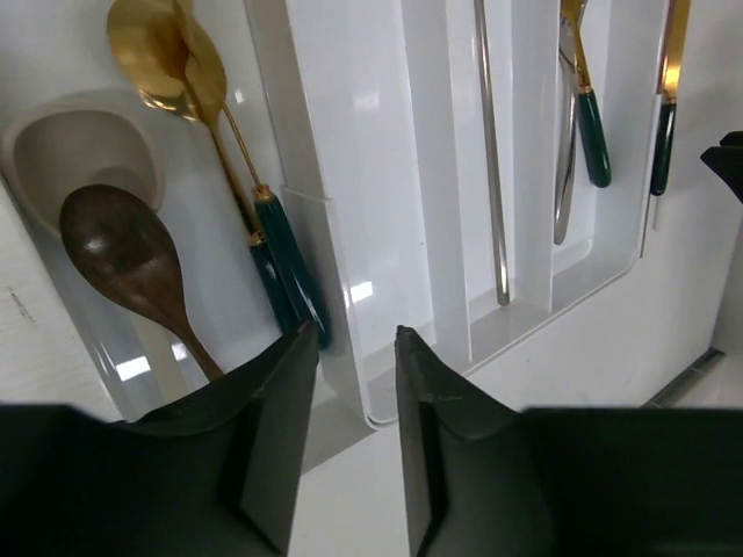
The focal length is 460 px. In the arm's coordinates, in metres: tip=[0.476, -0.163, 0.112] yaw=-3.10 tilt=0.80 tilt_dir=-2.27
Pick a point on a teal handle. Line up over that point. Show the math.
Teal handle: pixel (303, 293)
Where the gripper would land: (261, 272)
Error right in the picture ≈ 0.015 m
Error up in the picture ≈ -0.010 m
Picture right, in the arm's axes = (cos(yaw), sin(yaw)) = (cos(-3.10), sin(-3.10)) = (-0.999, -0.042)
Picture up, in the arm's axes = (-sin(yaw), cos(yaw)) = (0.042, -0.999)
Move = error right * picture right + error up * picture up = 0.015 * (-0.999, -0.042) + (-0.010) * (0.042, -0.999) = (-0.015, 0.009) m
Target = tip + move = (0.476, -0.163) + (-0.015, 0.009) = (0.461, -0.154) m
Length of the move = sqrt((-0.015)^2 + 0.009^2) = 0.017 m
Lined up to begin with (within 0.02 m)? 0.017 < 0.02, so yes
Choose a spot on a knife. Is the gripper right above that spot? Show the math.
Knife: pixel (677, 20)
Where the gripper would land: (261, 272)
Error right in the picture ≈ 0.357 m
Error up in the picture ≈ 0.147 m
Picture right, in the arm's axes = (cos(yaw), sin(yaw)) = (cos(-3.10), sin(-3.10)) = (-0.999, -0.042)
Picture up, in the arm's axes = (-sin(yaw), cos(yaw)) = (0.042, -0.999)
Move = error right * picture right + error up * picture up = 0.357 * (-0.999, -0.042) + 0.147 * (0.042, -0.999) = (-0.350, -0.162) m
Target = tip + move = (0.476, -0.163) + (-0.350, -0.162) = (0.126, -0.325) m
Length of the move = sqrt((-0.350)^2 + (-0.162)^2) = 0.386 m
Lined up (within 0.02 m)? 0.386 >= 0.02, so no
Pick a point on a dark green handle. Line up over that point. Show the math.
Dark green handle: pixel (589, 118)
Where the gripper would land: (261, 272)
Error right in the picture ≈ 0.245 m
Error up in the picture ≈ 0.072 m
Picture right, in the arm's axes = (cos(yaw), sin(yaw)) = (cos(-3.10), sin(-3.10)) = (-0.999, -0.042)
Picture up, in the arm's axes = (-sin(yaw), cos(yaw)) = (0.042, -0.999)
Move = error right * picture right + error up * picture up = 0.245 * (-0.999, -0.042) + 0.072 * (0.042, -0.999) = (-0.242, -0.082) m
Target = tip + move = (0.476, -0.163) + (-0.242, -0.082) = (0.234, -0.245) m
Length of the move = sqrt((-0.242)^2 + (-0.082)^2) = 0.256 m
Lined up to begin with (within 0.02 m)? 0.256 >= 0.02, so no
